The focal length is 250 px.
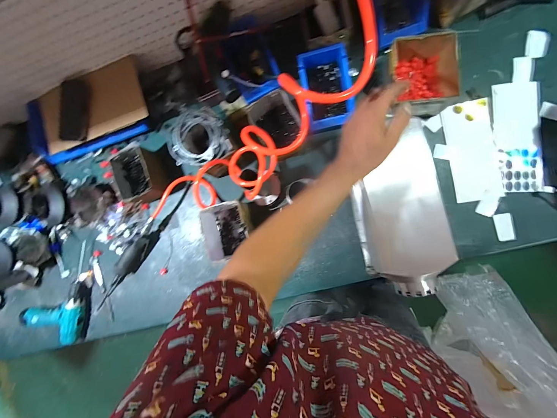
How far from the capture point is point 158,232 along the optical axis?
0.778 m

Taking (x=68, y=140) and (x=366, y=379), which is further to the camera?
(x=68, y=140)

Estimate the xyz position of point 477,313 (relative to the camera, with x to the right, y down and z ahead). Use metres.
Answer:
(0.719, 0.378, 0.912)

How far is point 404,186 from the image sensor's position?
0.461 meters

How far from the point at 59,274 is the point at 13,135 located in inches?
19.35

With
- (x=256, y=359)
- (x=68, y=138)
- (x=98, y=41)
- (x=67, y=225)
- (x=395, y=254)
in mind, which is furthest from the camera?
(x=67, y=225)

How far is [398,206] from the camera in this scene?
46.5 cm

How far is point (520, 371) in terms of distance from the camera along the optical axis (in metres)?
0.770

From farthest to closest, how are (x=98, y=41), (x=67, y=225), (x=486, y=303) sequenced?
(x=486, y=303), (x=67, y=225), (x=98, y=41)

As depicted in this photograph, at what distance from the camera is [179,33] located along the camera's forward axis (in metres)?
0.661

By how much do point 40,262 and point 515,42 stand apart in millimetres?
1456

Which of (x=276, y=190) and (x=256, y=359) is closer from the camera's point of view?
(x=256, y=359)

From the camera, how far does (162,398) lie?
6.16 inches

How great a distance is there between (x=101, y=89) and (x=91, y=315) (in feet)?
2.258

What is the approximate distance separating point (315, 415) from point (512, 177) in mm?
725

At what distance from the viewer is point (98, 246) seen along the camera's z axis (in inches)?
31.76

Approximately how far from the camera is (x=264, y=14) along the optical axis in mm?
666

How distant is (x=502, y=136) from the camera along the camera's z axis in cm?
61.4

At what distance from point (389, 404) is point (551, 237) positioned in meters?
0.697

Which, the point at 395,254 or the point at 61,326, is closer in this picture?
the point at 395,254

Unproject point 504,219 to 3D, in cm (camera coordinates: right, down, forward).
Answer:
(54.7, 2.6, 61.2)

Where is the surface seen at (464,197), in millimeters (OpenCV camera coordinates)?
(465, -28, 629)

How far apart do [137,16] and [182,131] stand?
271mm
